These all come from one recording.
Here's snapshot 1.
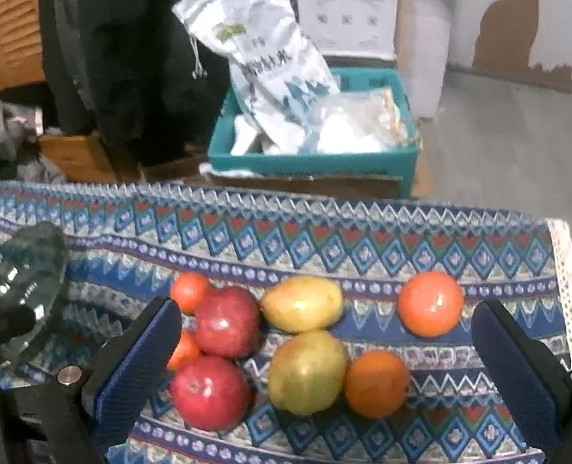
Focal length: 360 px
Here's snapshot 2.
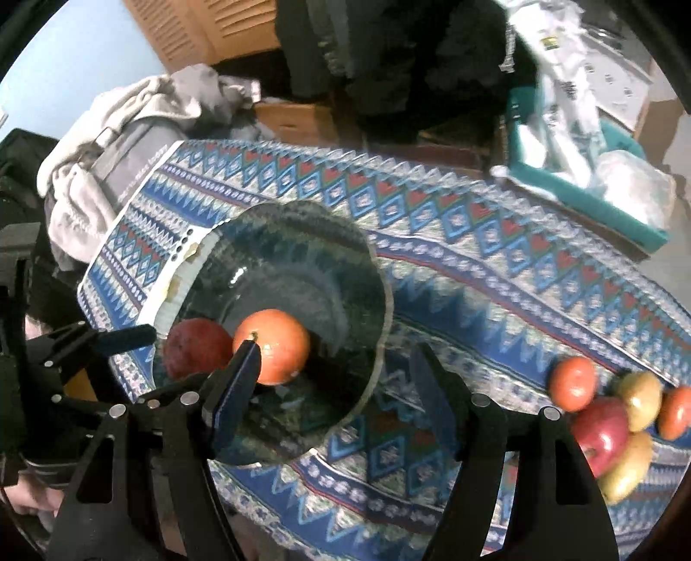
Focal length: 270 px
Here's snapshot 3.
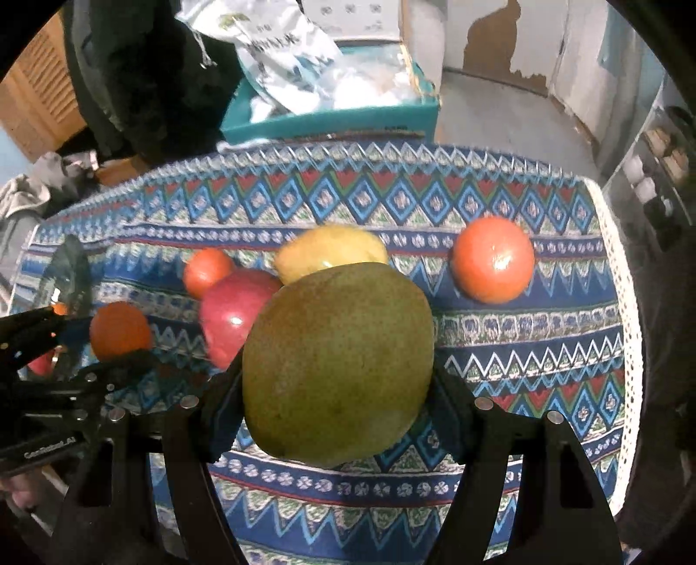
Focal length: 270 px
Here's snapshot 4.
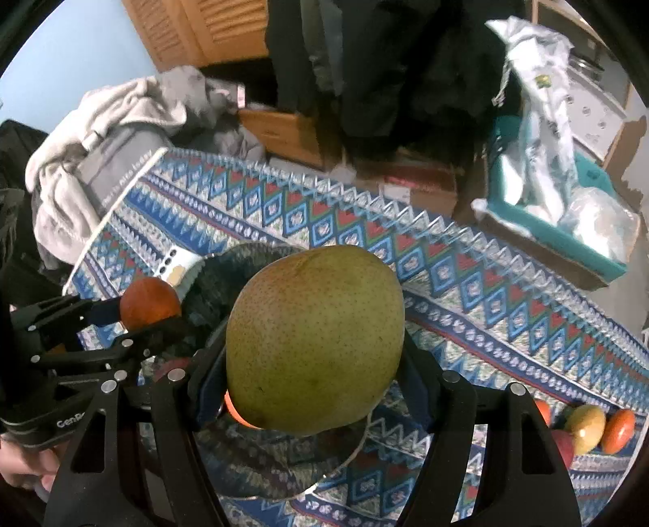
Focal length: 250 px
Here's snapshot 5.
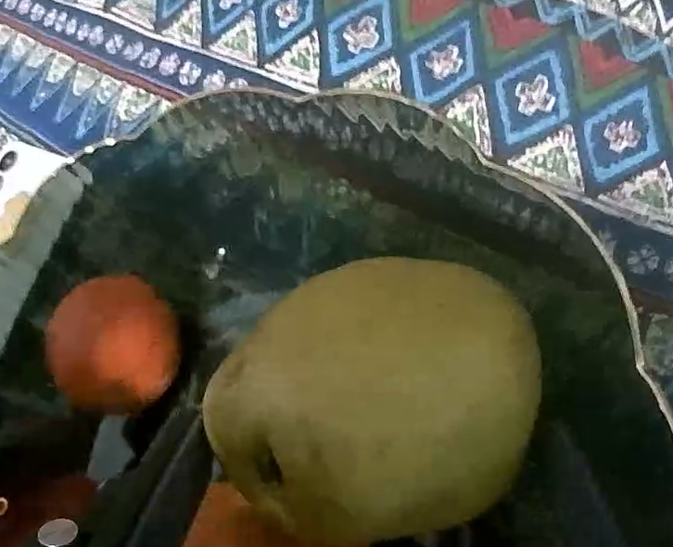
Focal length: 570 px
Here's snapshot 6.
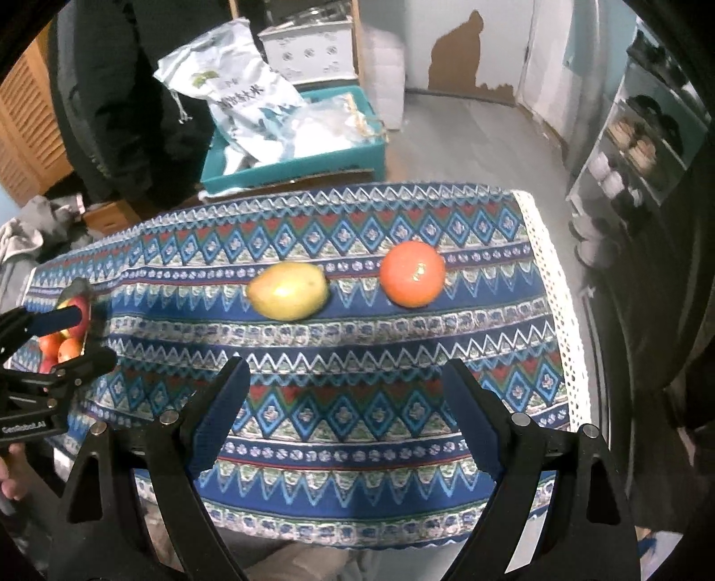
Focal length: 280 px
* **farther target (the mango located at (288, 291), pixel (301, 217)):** Pixel (301, 217)
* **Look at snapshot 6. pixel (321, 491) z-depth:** 20cm
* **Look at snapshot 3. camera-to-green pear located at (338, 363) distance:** 7cm
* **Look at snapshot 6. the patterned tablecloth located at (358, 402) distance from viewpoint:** 25cm
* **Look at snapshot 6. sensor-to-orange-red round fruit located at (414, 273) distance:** 25cm
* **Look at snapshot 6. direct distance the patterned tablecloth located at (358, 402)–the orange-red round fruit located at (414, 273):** 13cm
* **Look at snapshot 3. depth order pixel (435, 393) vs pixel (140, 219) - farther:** Pixel (140, 219)
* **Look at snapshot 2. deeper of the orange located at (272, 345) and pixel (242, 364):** The orange located at (272, 345)
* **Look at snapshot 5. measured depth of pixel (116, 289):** 18cm
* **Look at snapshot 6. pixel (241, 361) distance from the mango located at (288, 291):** 15cm
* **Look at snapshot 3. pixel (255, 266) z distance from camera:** 24cm
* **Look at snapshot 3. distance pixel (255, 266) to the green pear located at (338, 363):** 18cm
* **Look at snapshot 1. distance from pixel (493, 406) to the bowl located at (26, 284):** 62cm
